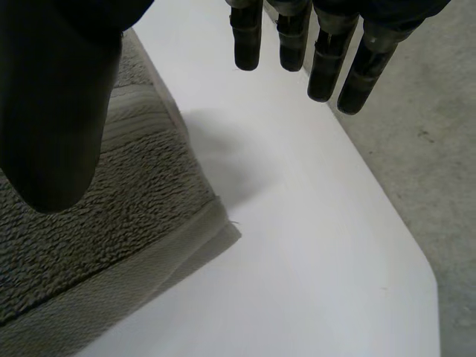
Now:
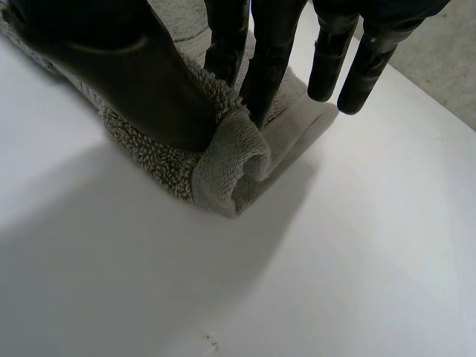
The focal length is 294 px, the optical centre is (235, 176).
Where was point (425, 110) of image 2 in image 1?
[382, 238]
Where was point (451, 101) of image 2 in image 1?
[415, 224]
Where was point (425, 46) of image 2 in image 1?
[405, 162]
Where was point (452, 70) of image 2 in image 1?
[424, 195]
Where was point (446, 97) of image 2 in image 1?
[411, 219]
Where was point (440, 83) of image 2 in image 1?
[410, 203]
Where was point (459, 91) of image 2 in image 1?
[425, 218]
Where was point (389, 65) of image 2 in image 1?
[366, 166]
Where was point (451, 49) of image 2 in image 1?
[429, 175]
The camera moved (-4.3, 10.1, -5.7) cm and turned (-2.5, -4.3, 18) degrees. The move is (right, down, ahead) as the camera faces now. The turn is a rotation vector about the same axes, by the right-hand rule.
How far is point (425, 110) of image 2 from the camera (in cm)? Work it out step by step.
Match in image 1: (382, 238)
Lens distortion: small
With the camera's turn undone = (382, 238) rotated by (2.5, 4.3, -18) degrees = (420, 174)
Disparity in y = 174 - 110 = 64 px
Pixels from centre = 174 - 176 = -2 px
Depth = (focal length × move down - pixels from centre × move ahead) / disparity = (294 × 10.1 - (-2) × (-5.7)) / 64 = (2969.4 - 11.4) / 64 = 2958 / 64 = 46.2 cm
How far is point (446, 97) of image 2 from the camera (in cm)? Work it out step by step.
Match in image 1: (411, 219)
Lens distortion: small
With the camera's turn undone = (411, 219) rotated by (2.5, 4.3, -18) degrees = (445, 145)
Disparity in y = 145 - 97 = 48 px
Pixels from centre = 145 - 176 = -31 px
Depth = (focal length × move down - pixels from centre × move ahead) / disparity = (294 × 10.1 - (-31) × (-5.7)) / 48 = (2969.4 - 176.7) / 48 = 2792.7 / 48 = 58.2 cm
